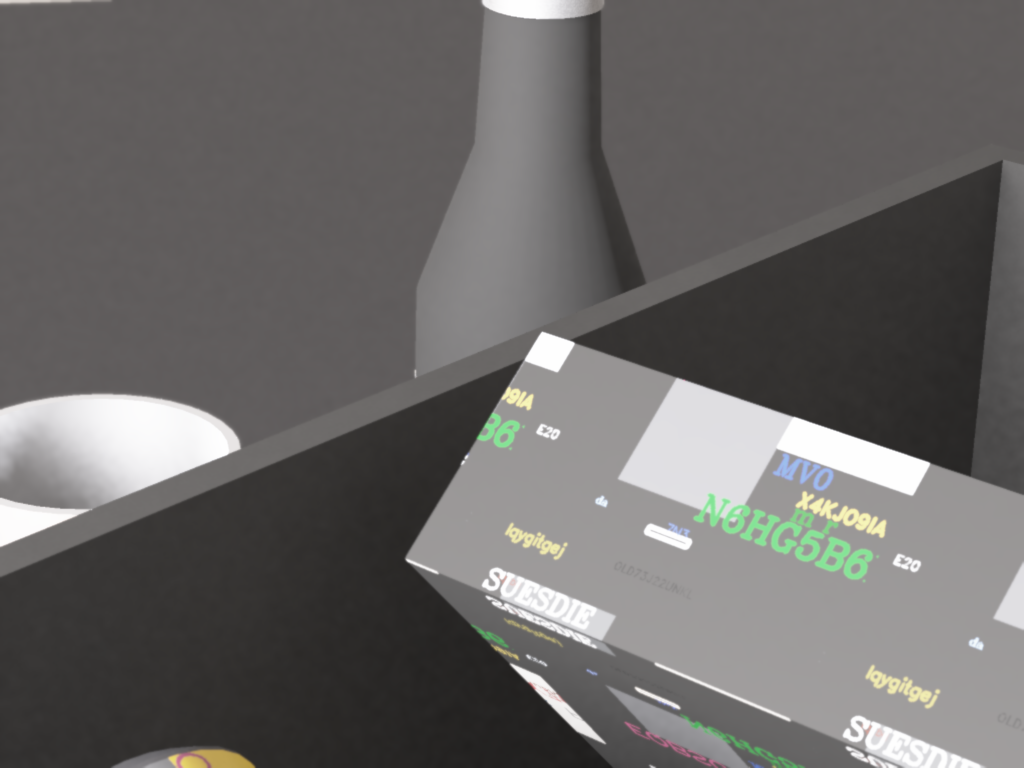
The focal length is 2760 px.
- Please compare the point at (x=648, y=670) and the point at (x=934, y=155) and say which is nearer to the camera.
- The point at (x=648, y=670).
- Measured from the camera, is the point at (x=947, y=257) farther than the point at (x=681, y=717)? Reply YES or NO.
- YES.
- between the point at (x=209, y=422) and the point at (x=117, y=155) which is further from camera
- The point at (x=117, y=155), it's more distant.
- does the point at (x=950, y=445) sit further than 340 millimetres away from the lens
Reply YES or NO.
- YES.
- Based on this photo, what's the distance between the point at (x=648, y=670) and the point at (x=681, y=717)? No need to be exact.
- I get 24 millimetres.
